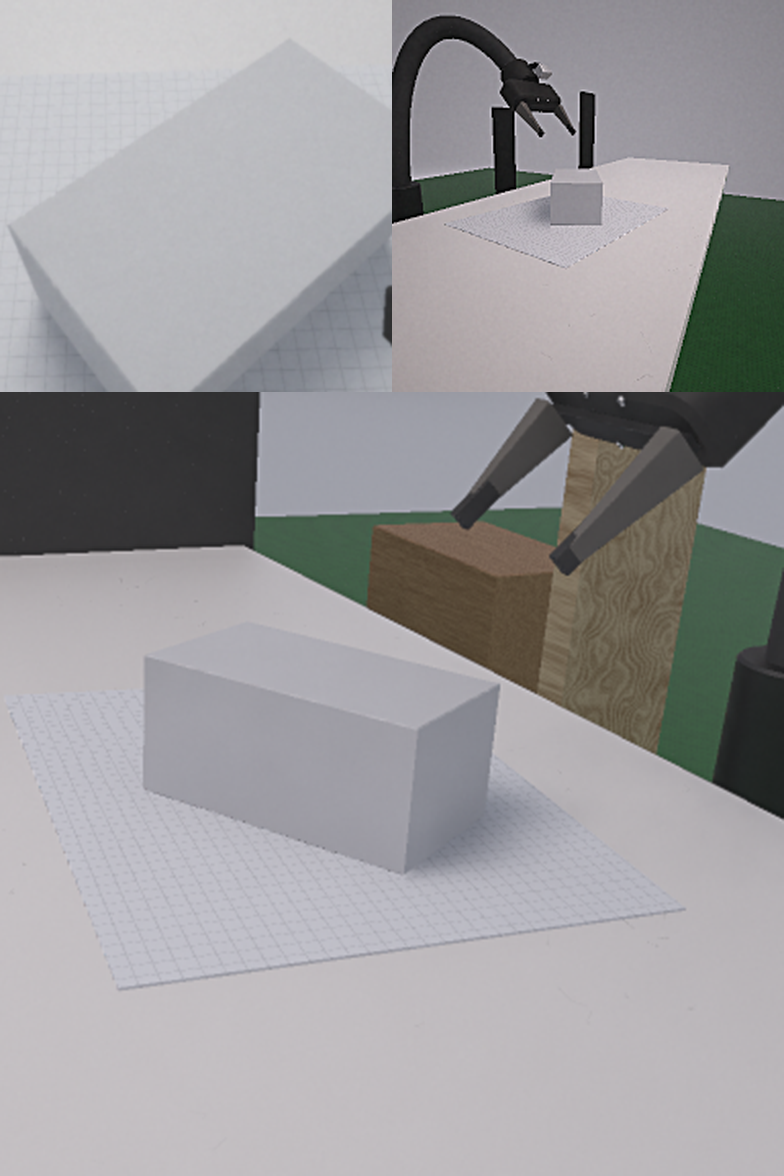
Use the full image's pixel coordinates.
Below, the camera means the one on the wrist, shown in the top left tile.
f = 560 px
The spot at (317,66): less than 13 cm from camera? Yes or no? No
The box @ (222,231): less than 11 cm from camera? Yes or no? No
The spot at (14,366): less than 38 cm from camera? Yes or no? Yes
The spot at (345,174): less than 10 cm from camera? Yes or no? No
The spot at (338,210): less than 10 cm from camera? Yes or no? No
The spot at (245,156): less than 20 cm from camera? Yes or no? No
